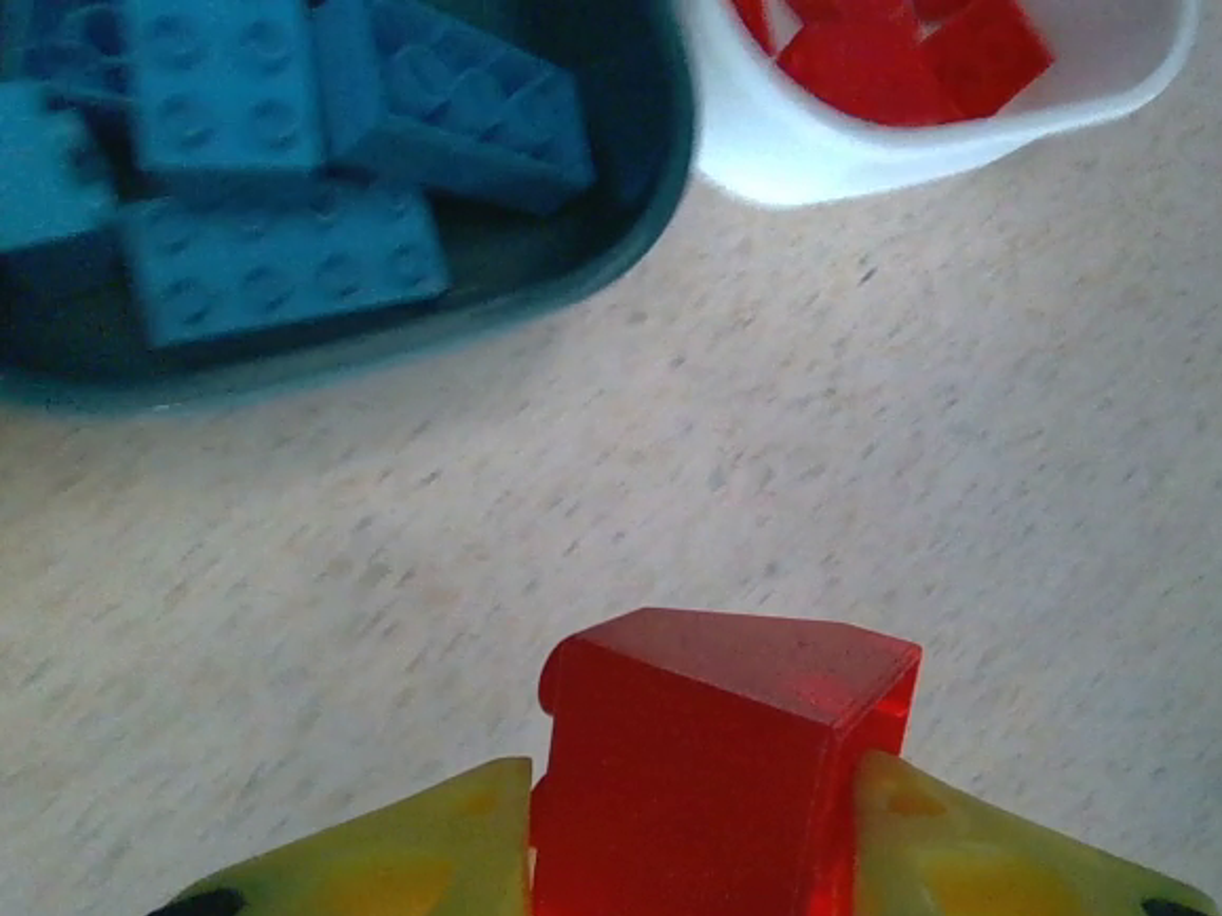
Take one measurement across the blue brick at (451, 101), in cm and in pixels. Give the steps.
True span: about 6.5 cm
Endpoints: (319, 69), (586, 134)
Span in the image = sqrt((586 - 319)^2 + (134 - 69)^2) = 275 px
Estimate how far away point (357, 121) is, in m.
0.166
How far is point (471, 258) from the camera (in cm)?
21.9
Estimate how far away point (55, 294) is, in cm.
18.1
